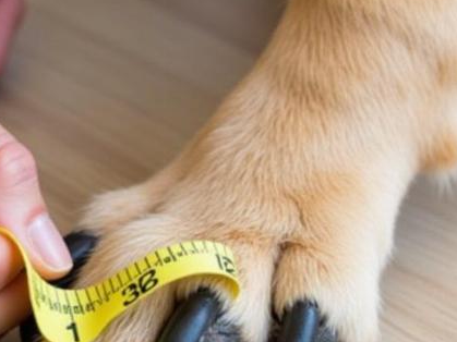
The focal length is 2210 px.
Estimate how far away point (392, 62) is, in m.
0.594
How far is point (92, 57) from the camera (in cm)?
74.7
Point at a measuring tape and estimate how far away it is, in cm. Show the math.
Pixel: (118, 289)
Edges: (35, 310), (233, 258)
Span in the image = √((233 - 35)² + (310 - 258)²) = 205 px
Physical span ≈ 5.2 cm
Distance = focal length × physical span / span in the image = 2210 × 5.2 / 205 = 56.1 cm
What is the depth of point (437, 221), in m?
0.648
